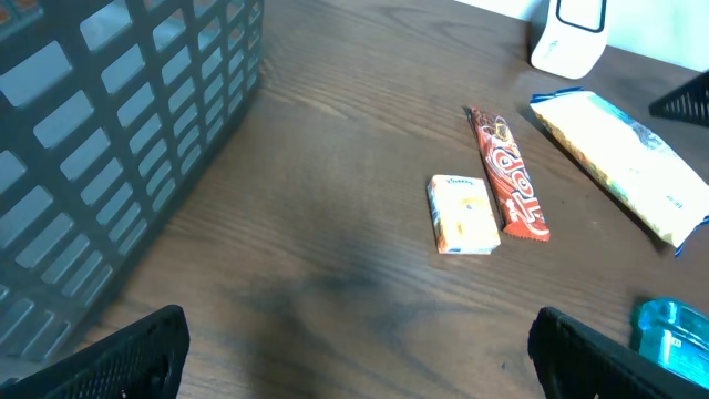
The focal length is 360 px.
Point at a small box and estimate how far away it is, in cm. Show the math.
Pixel: (461, 211)
Opposite edges: (456, 176), (470, 252)
Size in the image = √((470 - 456)² + (252 - 176)²) = 77 px
True size ≈ 7.6 cm
Depth = focal length · true size / size in the image = 360 · 7.6 / 77 = 35.5 cm
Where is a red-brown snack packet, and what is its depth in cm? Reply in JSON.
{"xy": [517, 203], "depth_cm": 35.8}
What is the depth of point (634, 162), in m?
0.401
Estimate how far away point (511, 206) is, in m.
0.355
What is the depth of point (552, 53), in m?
0.496
